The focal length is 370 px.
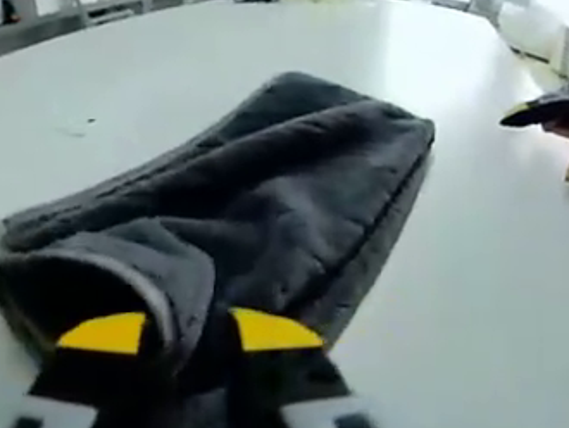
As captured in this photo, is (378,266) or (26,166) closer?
(378,266)

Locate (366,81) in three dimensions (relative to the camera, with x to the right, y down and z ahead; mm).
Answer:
(134, -198, 530)

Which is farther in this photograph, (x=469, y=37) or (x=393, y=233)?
(x=469, y=37)

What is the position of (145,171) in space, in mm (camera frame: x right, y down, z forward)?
(-94, -27, 231)

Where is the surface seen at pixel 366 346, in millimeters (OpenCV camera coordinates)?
(48, 75, 193)

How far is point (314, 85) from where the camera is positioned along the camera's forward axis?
0.351 metres

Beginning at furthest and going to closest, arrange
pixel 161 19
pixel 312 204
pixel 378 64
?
pixel 161 19, pixel 378 64, pixel 312 204

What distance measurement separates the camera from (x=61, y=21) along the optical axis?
1.741 m

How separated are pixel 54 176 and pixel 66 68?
40.6 centimetres

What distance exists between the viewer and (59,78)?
0.504 metres

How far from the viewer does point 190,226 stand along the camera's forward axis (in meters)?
0.194

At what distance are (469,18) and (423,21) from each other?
2.002ft

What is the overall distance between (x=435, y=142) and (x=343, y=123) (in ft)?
0.510

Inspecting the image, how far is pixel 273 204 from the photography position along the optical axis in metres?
0.218

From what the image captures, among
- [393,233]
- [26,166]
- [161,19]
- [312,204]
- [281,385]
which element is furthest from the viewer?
[161,19]

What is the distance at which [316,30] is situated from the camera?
0.830m

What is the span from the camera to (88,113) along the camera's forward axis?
0.396 metres

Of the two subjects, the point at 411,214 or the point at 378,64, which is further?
the point at 378,64

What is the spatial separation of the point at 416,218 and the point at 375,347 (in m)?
0.126

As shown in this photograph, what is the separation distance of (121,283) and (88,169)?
0.230 metres

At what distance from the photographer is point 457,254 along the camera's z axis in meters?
0.251

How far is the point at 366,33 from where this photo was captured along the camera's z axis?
84.1 centimetres

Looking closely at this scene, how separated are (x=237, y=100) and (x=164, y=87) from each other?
0.119 m
